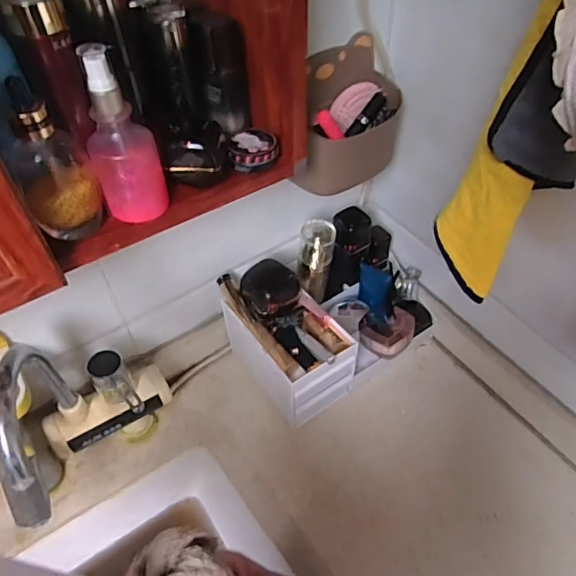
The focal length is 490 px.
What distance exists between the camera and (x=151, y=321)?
2.235 ft

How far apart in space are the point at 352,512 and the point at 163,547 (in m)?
0.36

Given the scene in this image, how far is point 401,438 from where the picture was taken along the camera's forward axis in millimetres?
674

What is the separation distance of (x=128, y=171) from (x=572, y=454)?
0.64 metres

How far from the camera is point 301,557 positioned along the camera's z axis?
574 mm

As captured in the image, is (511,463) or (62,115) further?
(511,463)

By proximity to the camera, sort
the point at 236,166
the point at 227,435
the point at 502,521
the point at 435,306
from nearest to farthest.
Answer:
the point at 236,166
the point at 502,521
the point at 227,435
the point at 435,306

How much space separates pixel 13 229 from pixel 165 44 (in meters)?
0.21

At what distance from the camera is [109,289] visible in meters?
0.61

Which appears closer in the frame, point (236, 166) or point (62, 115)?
point (62, 115)

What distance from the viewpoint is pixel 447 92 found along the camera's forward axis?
60.5 cm

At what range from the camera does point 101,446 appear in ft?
2.22

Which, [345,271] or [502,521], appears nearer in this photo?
[502,521]

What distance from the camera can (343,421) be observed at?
26.94 inches

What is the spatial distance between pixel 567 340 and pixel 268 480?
426 millimetres

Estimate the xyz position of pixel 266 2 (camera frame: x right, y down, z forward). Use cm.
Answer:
(-1.5, -23.4, 43.2)

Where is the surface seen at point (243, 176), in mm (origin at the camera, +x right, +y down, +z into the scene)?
(-41, -104, 494)

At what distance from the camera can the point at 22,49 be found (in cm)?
38.5

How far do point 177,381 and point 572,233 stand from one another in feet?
1.85

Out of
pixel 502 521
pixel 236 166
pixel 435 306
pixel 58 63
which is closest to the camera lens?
pixel 58 63

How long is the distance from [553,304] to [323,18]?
17.41 inches

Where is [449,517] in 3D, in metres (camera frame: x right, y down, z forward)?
(0.208, 0.297, 0.597)

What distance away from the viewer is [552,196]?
555 millimetres
